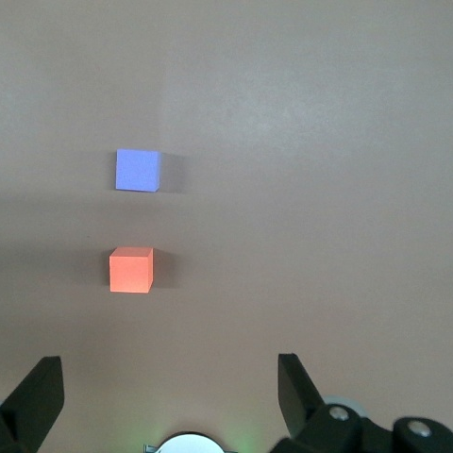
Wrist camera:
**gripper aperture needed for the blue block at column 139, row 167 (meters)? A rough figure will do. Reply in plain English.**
The real-world width of the blue block at column 139, row 167 is close to 0.07 meters.

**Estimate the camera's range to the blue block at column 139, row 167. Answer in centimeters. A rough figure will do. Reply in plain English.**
The distance between the lens and the blue block at column 139, row 167 is 55 centimeters.

